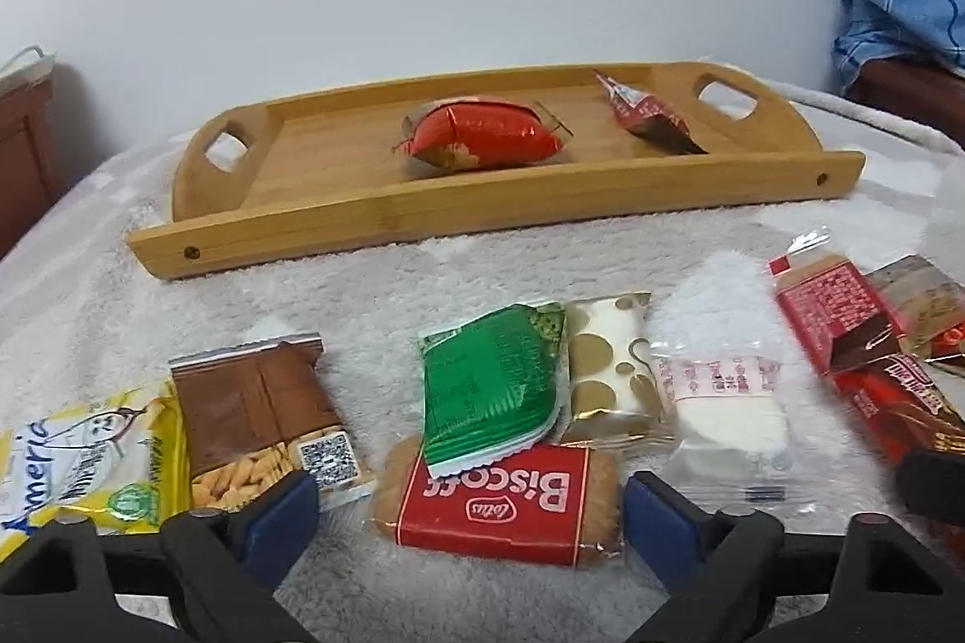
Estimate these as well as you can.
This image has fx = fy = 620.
To grasp the green packet at pixel x=493, y=381, what opening width is needed?
0.04 meters.

Compute the depth of the green packet at pixel x=493, y=381 in camera coordinates.
[A] 0.11 meters [B] 0.17 meters
B

